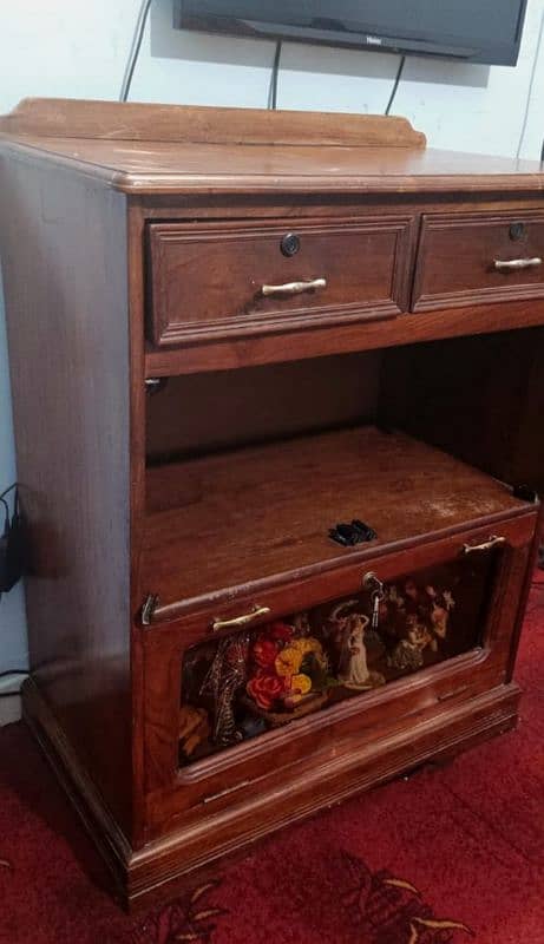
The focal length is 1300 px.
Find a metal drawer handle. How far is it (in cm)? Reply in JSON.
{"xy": [294, 287], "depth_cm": 180.2}
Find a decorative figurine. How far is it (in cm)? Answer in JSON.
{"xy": [227, 686], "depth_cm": 218.1}
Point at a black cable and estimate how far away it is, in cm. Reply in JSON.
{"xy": [275, 78], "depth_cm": 229.8}
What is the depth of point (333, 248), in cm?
183.5
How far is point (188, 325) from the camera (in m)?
1.737
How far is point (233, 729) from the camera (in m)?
2.180
